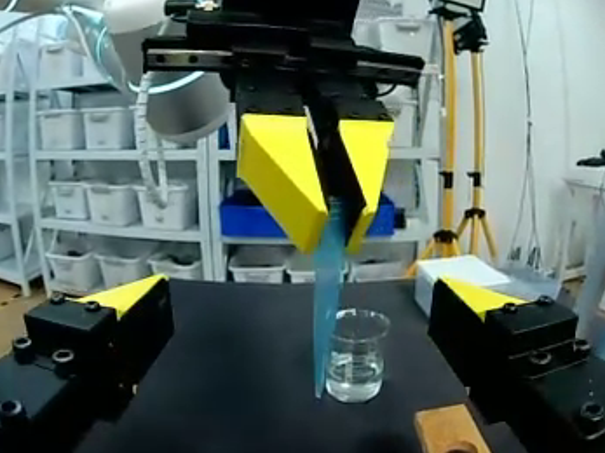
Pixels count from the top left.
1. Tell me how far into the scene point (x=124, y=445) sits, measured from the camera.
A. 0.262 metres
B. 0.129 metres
A
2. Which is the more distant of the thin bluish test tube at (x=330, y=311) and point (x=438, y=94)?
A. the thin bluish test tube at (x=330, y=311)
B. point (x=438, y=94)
B
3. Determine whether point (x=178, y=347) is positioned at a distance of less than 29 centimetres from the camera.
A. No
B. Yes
A
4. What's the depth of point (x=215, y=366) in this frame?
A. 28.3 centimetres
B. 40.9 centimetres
B
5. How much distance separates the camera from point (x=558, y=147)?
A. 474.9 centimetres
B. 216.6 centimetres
B
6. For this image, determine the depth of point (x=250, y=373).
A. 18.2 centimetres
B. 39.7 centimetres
B
